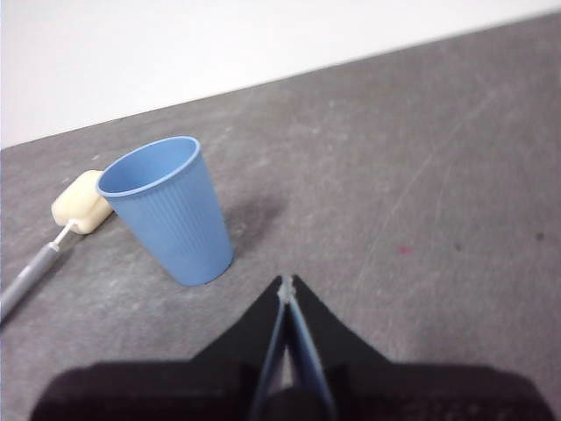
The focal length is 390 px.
Input: Looking at this frame, should the TCP go left to align with the blue ribbed cup? Return a boolean.
Output: True
